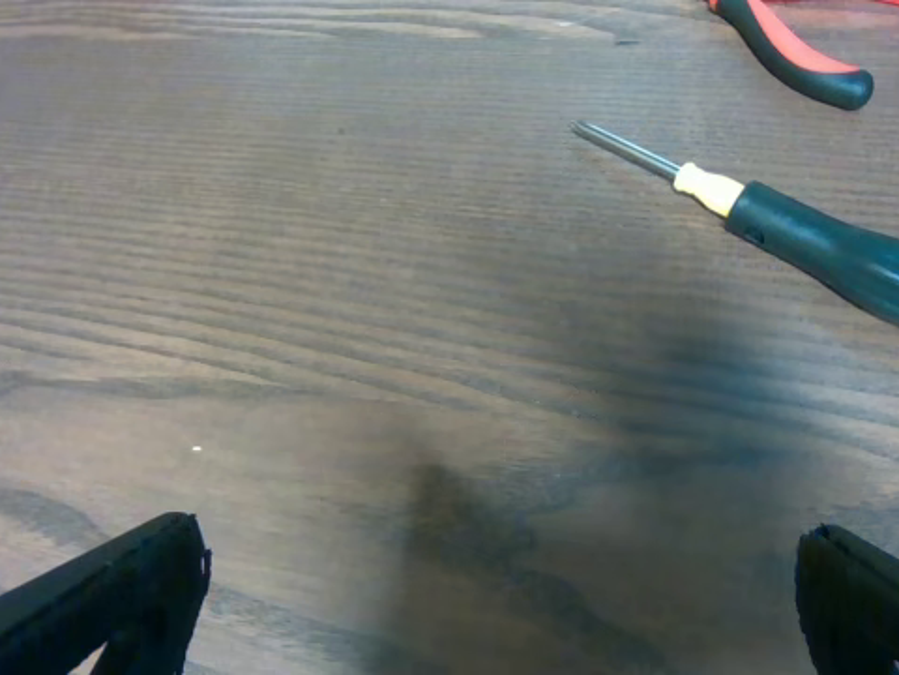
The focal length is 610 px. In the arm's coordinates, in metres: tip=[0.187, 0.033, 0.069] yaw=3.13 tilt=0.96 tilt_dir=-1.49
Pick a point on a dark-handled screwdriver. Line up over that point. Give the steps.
Dark-handled screwdriver: pixel (877, 270)
Going straight down, the gripper lands at: (539, 604)
Error right in the picture ≈ 0.105 m
Error up in the picture ≈ 0.089 m
Picture right, in the arm's axes = (cos(yaw), sin(yaw)) = (cos(3.13), sin(3.13)) = (-1.000, 0.012)
Picture up, in the arm's axes = (-sin(yaw), cos(yaw)) = (-0.012, -1.000)
Move = error right * picture right + error up * picture up = 0.105 * (-1.000, 0.012) + 0.089 * (-0.012, -1.000) = (-0.106, -0.088) m
New position = tip + move = (0.187, 0.033) + (-0.106, -0.088) = (0.081, -0.055) m
Distance to move = sqrt((-0.106)^2 + (-0.088)^2) = 0.138 m
Lined up before the move (within 0.02 m)? 0.138 >= 0.02, so no
